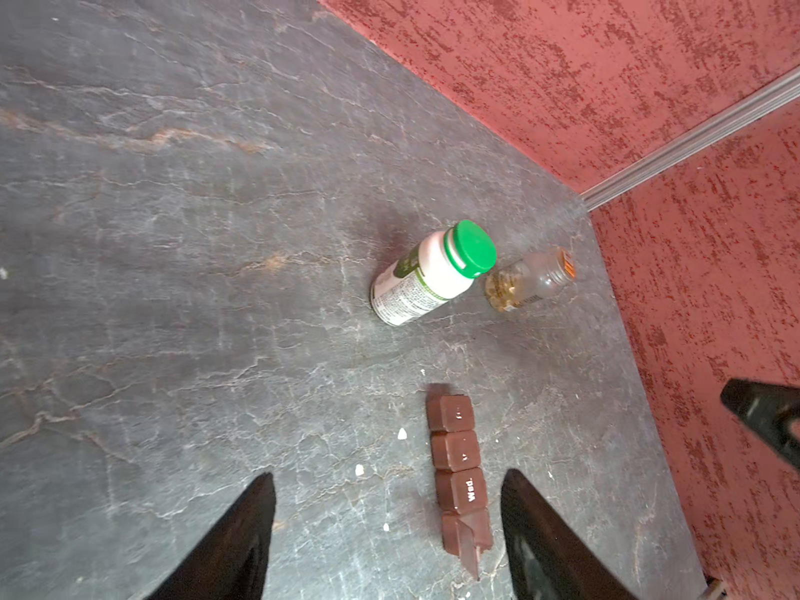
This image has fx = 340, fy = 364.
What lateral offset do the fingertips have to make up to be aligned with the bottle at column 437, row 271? About 3.9 centimeters right, I think.
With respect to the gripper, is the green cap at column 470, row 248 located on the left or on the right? Confirmed: right.
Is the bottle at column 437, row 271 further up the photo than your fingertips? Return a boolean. True.
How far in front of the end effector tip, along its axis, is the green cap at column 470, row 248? Approx. 16.9 centimeters.
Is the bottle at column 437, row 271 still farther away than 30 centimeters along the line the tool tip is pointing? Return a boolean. False
